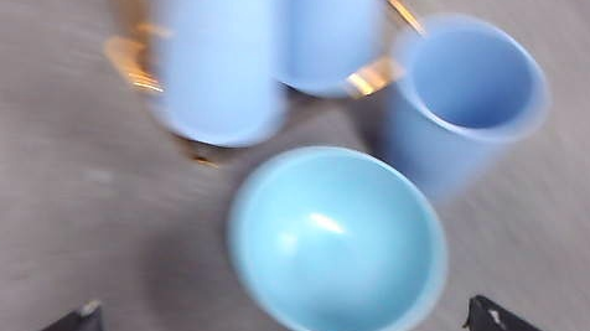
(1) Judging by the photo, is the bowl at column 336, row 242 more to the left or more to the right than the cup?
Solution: left
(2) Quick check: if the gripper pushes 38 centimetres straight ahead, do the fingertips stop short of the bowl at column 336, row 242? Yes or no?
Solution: no
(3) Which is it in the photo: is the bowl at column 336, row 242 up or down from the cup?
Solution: down
